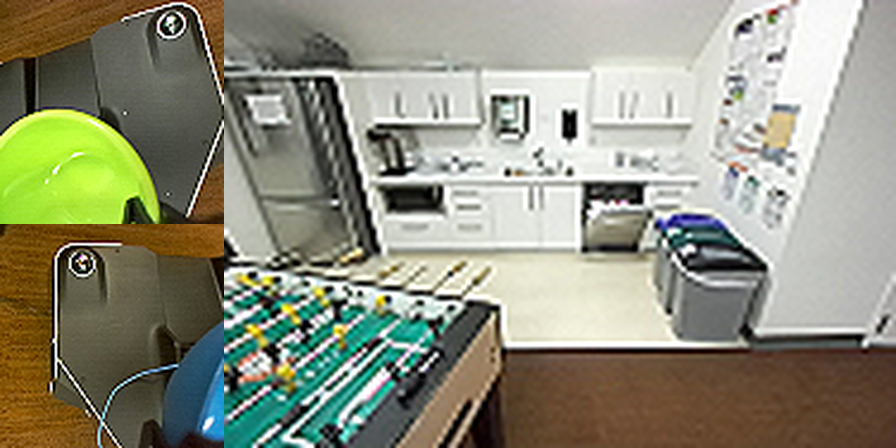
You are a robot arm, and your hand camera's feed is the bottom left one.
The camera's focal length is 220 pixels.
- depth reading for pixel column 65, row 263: 46.0 centimetres.
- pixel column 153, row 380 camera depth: 42.8 centimetres.
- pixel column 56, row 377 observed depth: 41.7 centimetres.
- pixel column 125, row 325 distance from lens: 45.1 centimetres.
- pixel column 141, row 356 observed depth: 43.7 centimetres.
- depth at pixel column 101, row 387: 41.1 centimetres.
